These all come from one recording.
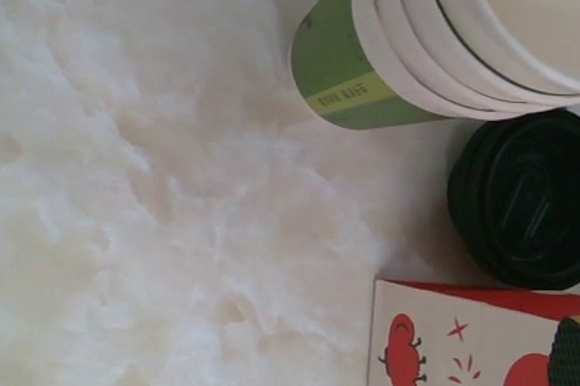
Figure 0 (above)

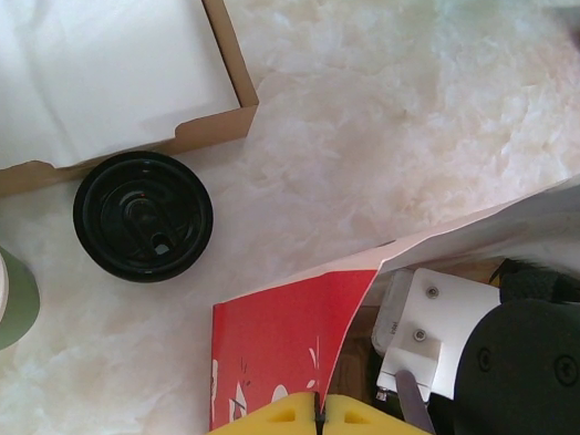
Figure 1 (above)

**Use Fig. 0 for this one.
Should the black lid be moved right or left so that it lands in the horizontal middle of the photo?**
Left.

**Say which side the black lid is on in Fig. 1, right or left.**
Left.

